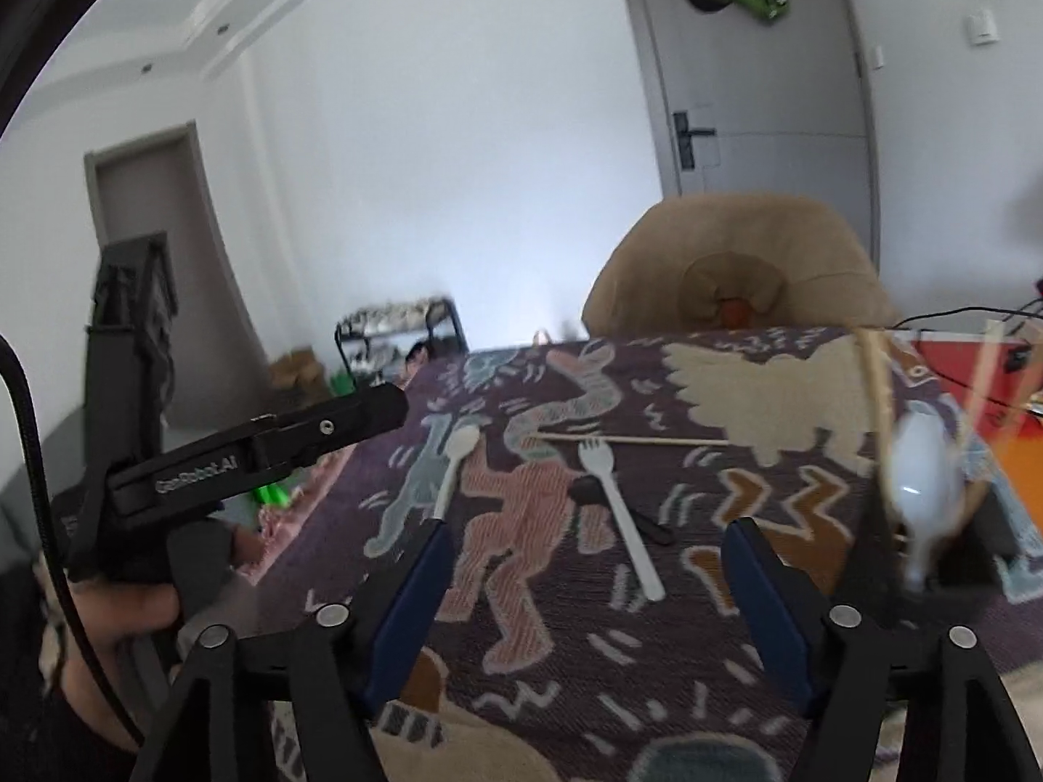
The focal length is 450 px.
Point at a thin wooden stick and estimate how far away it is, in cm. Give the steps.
Location: (551, 438)
Edge pixels: (528, 435), (731, 443)
Apparent size = sqrt((731 - 528)**2 + (443 - 435)**2) = 203 px
Physical size ~ 19.2 cm
Distance from the camera = focal length * physical size / apparent size = 450 * 19.2 / 203 = 42.6 cm
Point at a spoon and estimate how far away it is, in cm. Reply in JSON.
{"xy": [459, 445], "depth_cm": 45.0}
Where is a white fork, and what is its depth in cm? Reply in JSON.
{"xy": [596, 454], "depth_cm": 39.2}
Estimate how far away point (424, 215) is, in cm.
173.2
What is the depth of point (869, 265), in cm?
56.0
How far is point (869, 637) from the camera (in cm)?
6.2
